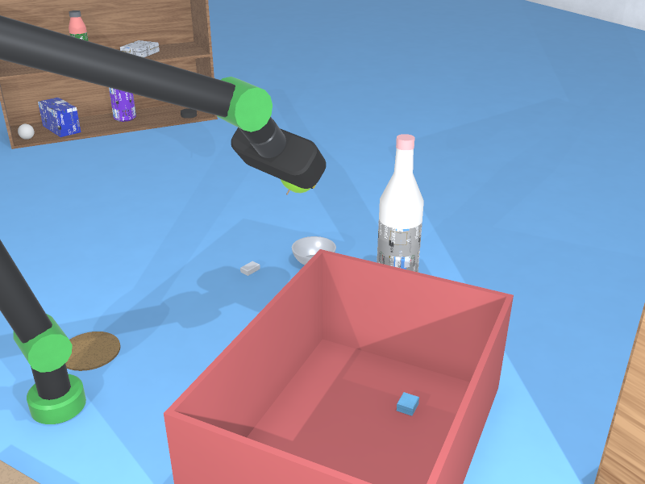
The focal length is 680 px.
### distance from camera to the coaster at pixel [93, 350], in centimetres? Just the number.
111.2

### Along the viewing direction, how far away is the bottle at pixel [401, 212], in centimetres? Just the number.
115.2

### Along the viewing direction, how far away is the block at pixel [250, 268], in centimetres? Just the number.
131.9

